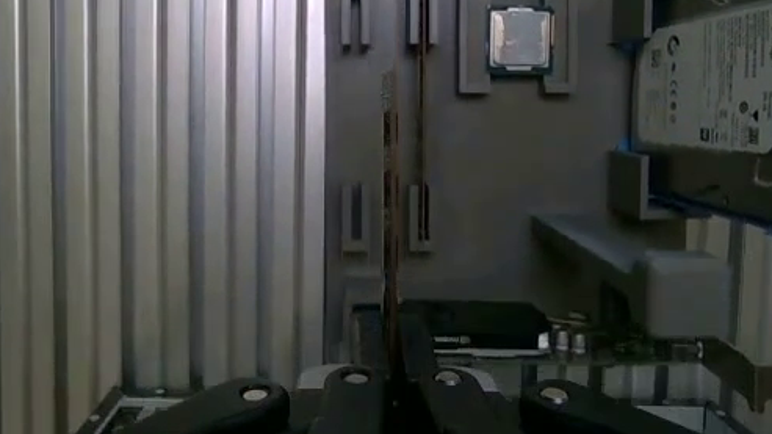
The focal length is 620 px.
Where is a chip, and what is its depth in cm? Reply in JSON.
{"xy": [519, 41], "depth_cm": 33.1}
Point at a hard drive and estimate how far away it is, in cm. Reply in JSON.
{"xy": [727, 80], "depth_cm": 26.1}
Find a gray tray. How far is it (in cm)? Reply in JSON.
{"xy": [500, 184], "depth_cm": 34.8}
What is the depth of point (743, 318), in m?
0.36
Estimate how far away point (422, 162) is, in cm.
33.9
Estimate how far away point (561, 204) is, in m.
0.35
